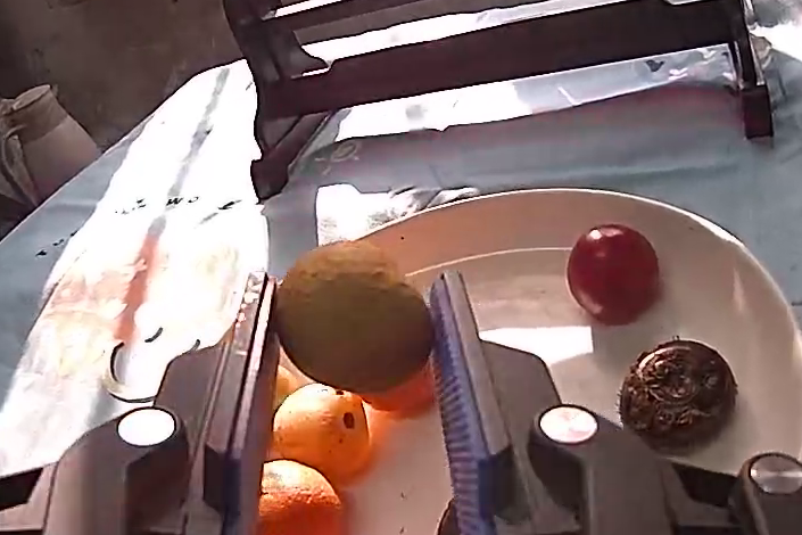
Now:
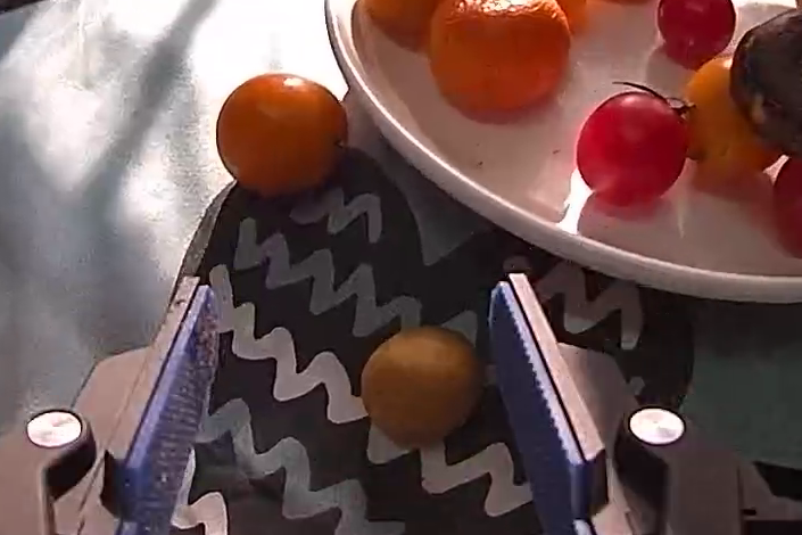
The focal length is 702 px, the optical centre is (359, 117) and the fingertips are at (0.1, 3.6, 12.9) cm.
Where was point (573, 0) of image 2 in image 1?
[348, 453]
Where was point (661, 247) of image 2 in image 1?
out of view
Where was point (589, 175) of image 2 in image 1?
out of view
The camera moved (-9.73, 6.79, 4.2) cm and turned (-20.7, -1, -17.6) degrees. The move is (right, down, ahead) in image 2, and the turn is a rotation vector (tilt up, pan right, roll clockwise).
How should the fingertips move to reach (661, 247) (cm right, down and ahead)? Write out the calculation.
In image 1: out of view, so can't triangulate
Estimated depth ≈ 17.3 cm
Right of the camera ≈ 8.1 cm
Down from the camera ≈ 3.5 cm
From the fingertips = (right, down, depth) − fingertips = (8.1, 3.5, 17.3) − (0.1, 3.6, 12.9) = (8.0, -0.1, 4.4) cm
Between the fingers? no
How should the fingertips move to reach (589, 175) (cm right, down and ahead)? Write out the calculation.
In image 1: out of view, so can't triangulate
Estimated depth ≈ 18.2 cm
Right of the camera ≈ 6.2 cm
Down from the camera ≈ 1.6 cm
From the fingertips = (right, down, depth) − fingertips = (6.2, 1.6, 18.2) − (0.1, 3.6, 12.9) = (6.1, -2.0, 5.3) cm
Between the fingers? no
